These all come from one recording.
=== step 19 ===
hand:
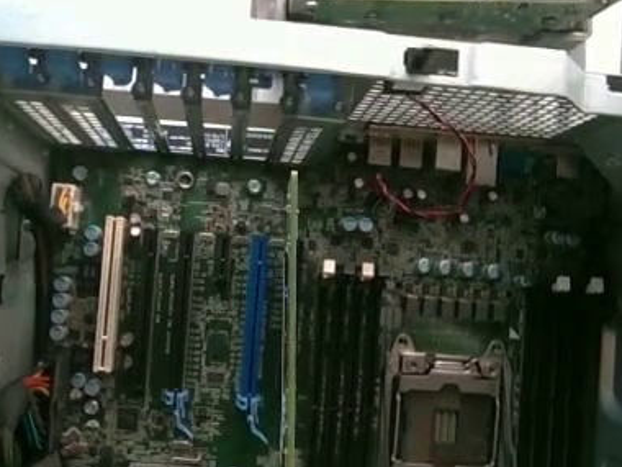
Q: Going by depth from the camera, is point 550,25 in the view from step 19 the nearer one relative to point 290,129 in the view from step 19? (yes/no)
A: no
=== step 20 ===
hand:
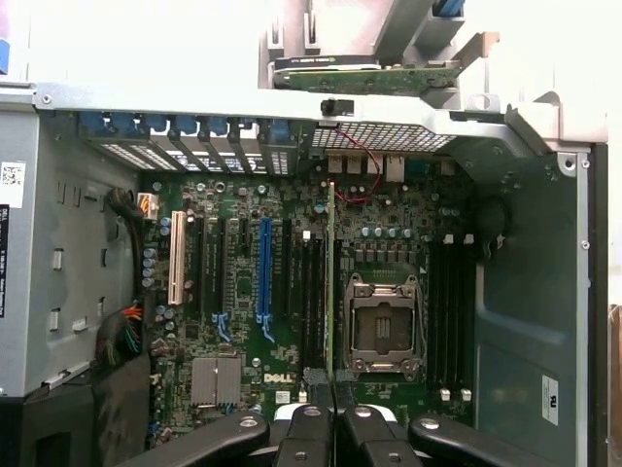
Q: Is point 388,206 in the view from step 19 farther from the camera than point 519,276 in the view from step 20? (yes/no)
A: yes
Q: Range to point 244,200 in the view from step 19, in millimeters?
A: about 375 mm
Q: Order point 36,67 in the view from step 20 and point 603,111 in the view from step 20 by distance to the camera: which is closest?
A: point 603,111 in the view from step 20
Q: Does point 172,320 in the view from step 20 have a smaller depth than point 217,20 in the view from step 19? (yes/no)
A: no
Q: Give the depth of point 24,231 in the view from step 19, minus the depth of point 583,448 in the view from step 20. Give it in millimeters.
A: 96 mm
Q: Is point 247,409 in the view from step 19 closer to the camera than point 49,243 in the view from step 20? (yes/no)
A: no
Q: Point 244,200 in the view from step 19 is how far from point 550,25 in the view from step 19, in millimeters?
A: about 193 mm
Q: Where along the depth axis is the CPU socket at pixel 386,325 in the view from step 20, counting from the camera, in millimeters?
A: about 370 mm
